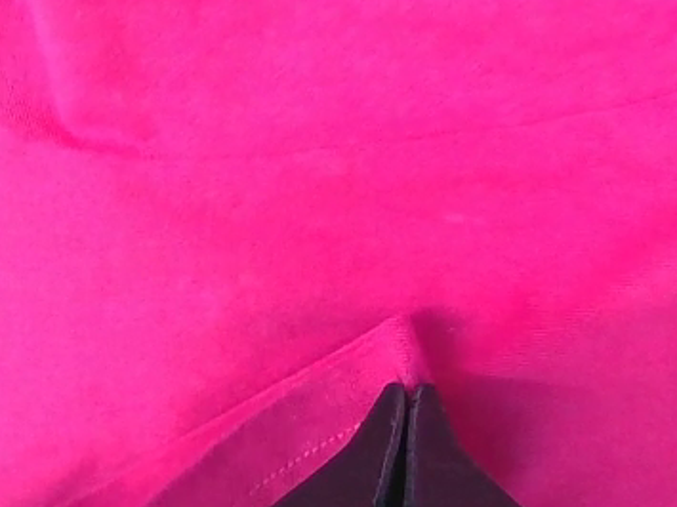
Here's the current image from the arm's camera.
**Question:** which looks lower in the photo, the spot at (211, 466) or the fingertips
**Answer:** the spot at (211, 466)

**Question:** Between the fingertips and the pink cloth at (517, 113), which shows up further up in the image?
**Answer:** the pink cloth at (517, 113)

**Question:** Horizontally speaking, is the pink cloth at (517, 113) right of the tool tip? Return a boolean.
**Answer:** true

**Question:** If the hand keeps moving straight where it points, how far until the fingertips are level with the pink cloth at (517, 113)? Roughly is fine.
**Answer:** 5 centimeters

